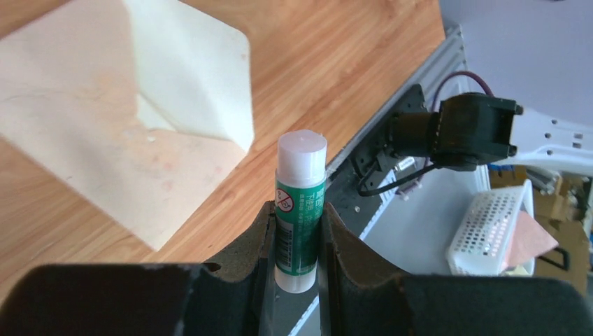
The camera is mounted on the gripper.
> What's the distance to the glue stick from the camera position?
0.104 meters.
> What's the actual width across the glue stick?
0.017 meters.
